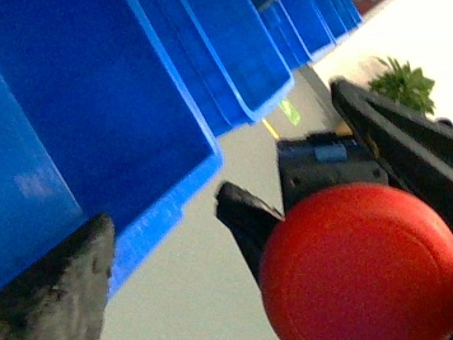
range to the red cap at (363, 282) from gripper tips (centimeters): 1.9
